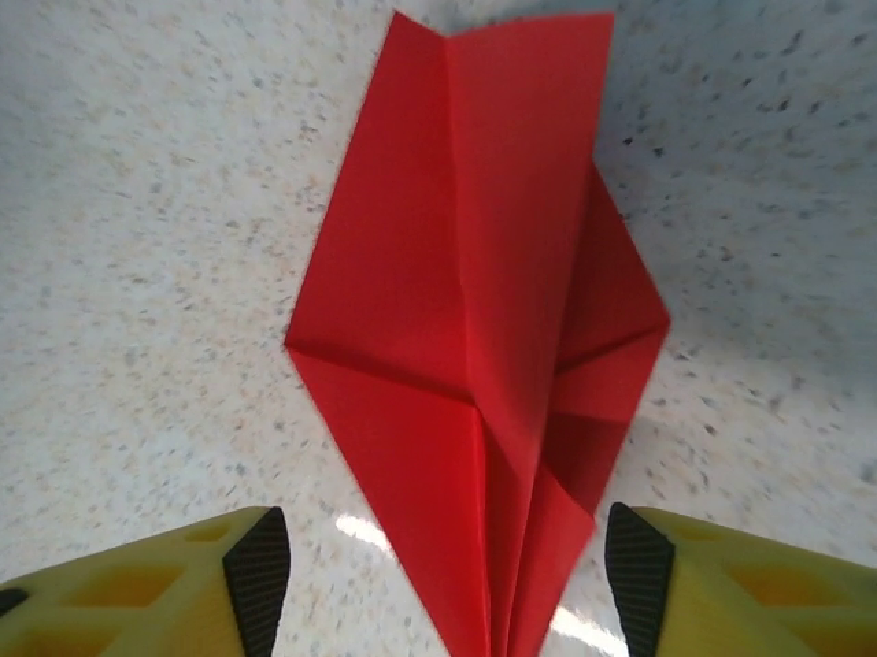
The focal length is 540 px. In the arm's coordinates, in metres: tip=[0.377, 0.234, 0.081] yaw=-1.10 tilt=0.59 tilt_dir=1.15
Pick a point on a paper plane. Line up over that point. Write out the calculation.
Paper plane: at (466, 315)
Spot straight below the gripper: (514, 472)
Offset right in the image ≈ -0.016 m
Offset up in the image ≈ 0.039 m
Image right, in the arm's axes = (cos(yaw), sin(yaw)) = (cos(-1.10), sin(-1.10)) = (0.454, -0.891)
Image up, in the arm's axes = (-sin(yaw), cos(yaw)) = (0.891, 0.454)
Move = offset right · image right + offset up · image up = -0.016 · (0.454, -0.891) + 0.039 · (0.891, 0.454) = (0.027, 0.032) m
New position = tip + move = (0.377, 0.234) + (0.027, 0.032) = (0.404, 0.266) m
Distance to move = √(0.027² + 0.032²) = 0.042 m
Lined up already (within 0.02 m)? 0.042 ≥ 0.02, so no
